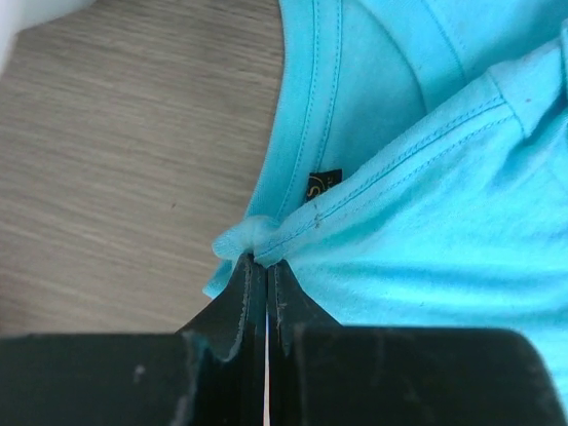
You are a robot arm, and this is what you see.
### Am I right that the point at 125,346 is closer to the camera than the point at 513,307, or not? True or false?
True

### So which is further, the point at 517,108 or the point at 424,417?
The point at 517,108

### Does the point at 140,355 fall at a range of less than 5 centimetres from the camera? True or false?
True

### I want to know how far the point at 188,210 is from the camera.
18.3 centimetres

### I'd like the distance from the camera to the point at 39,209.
18.7 centimetres

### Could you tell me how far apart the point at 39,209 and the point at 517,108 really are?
20.8 centimetres

